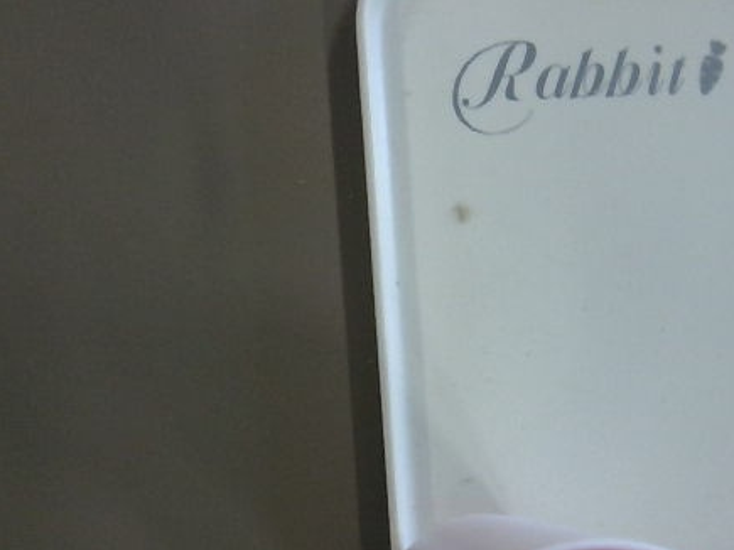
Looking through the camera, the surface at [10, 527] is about 21.6 cm away.
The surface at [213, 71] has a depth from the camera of 23.1 cm.
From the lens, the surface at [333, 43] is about 23.8 cm away.
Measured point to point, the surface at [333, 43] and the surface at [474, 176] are 5.9 cm apart.
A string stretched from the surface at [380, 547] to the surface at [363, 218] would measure 10.0 cm.
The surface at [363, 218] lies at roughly 23.8 cm from the camera.
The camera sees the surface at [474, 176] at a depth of 24.3 cm.
